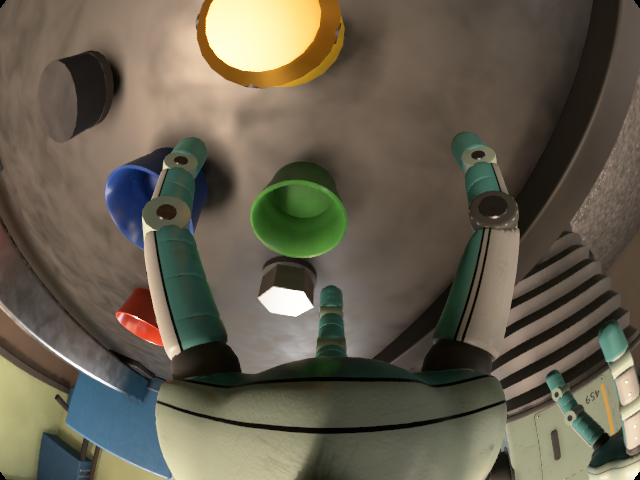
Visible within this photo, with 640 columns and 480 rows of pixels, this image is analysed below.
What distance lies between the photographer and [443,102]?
12.1 centimetres

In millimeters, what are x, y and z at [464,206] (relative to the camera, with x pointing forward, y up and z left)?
(175, 28, -122)

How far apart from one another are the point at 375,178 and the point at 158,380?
1.250 m

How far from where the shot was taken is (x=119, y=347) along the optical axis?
1.888 ft

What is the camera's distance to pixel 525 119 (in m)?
0.116

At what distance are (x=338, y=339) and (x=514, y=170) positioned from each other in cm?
19.3

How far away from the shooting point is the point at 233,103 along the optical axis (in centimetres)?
12.7

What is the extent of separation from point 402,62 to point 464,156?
0.073 metres

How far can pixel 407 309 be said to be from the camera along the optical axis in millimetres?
282

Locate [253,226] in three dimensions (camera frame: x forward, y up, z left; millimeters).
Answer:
(145, 8, 42)

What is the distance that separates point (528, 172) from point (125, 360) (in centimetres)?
120.5

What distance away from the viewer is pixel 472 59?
9.8 centimetres

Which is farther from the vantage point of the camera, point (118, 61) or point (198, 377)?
point (118, 61)

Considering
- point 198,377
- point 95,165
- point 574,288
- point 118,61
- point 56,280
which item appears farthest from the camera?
point 56,280

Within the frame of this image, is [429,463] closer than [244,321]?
Yes

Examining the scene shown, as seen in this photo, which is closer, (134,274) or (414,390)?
(414,390)

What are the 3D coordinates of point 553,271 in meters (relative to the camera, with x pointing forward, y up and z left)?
(0.263, -0.053, -0.397)

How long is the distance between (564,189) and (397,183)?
14.7 centimetres

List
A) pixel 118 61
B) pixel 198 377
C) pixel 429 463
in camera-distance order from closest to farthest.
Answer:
pixel 429 463 < pixel 198 377 < pixel 118 61

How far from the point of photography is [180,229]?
0.217 ft

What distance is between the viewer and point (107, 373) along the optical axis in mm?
496

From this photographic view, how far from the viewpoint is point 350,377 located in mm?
27

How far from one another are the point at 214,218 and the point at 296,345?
0.262 metres
